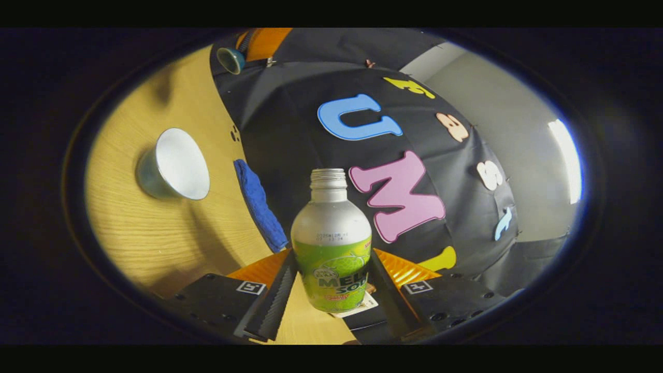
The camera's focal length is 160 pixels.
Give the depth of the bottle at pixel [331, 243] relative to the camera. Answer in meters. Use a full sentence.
Along the camera's viewing axis, the bottle at pixel [331, 243] is 0.103 m out.
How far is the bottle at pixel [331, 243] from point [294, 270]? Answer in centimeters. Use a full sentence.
The real-world distance between the bottle at pixel [331, 243] and point [294, 270] is approximately 5.7 cm.
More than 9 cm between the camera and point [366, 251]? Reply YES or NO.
YES
